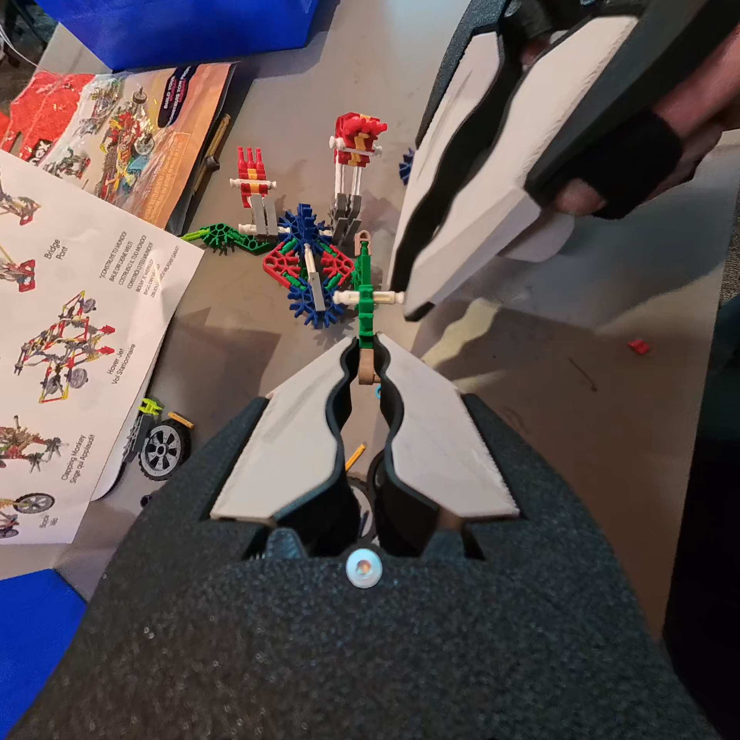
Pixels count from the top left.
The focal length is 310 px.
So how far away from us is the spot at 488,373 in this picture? 19.6cm
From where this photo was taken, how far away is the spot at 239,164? 23.1cm
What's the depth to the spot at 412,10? 26.9cm
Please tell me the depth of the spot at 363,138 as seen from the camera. 18.5cm
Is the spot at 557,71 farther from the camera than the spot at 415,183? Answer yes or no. no
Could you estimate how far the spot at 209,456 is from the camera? 7.6cm
